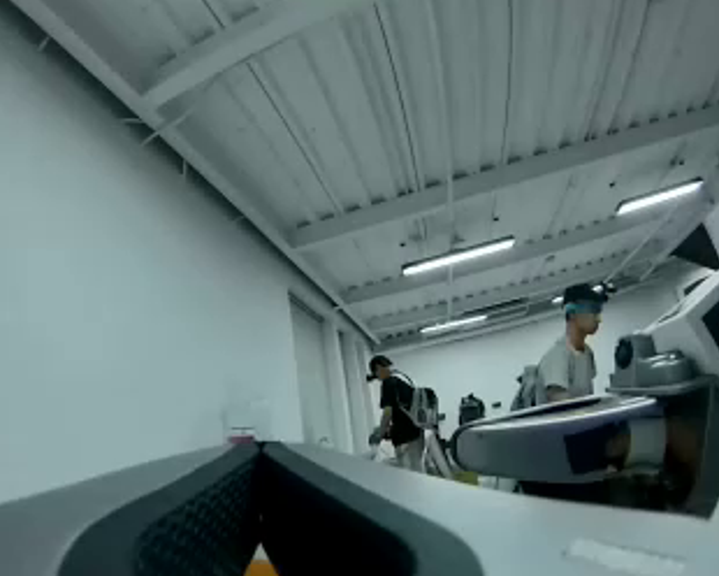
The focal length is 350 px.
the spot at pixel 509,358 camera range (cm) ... 553
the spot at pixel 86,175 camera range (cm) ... 117
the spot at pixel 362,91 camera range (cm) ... 195
